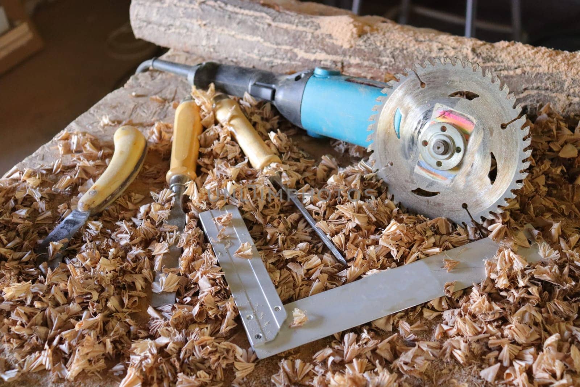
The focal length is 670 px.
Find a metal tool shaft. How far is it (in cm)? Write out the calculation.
Pixel: (308, 217)
Opposite edges: (274, 175), (346, 264)
Apparent span = sqrt((346 - 274)^2 + (264 - 175)^2) = 114 px
Actual span: about 12.0 cm
Depth = focal length * actual span / apparent span = 670 * 12.0 / 114 = 70.5 cm
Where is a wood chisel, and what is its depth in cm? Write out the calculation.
Pixel: (178, 185)
Opposite edges: (159, 307), (191, 98)
Apparent span = sqrt((191 - 159)^2 + (307 - 98)^2) = 211 px
Actual span: about 23.0 cm
Depth = focal length * actual span / apparent span = 670 * 23.0 / 211 = 73.0 cm
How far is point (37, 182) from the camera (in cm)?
74.1
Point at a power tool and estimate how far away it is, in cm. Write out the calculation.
Pixel: (404, 127)
Opposite edges: (145, 61), (528, 162)
Apparent span = sqrt((528 - 145)^2 + (162 - 61)^2) = 396 px
Actual span: about 39.9 cm
Depth = focal length * actual span / apparent span = 670 * 39.9 / 396 = 67.5 cm
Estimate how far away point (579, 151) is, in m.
0.706
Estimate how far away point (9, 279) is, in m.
0.642
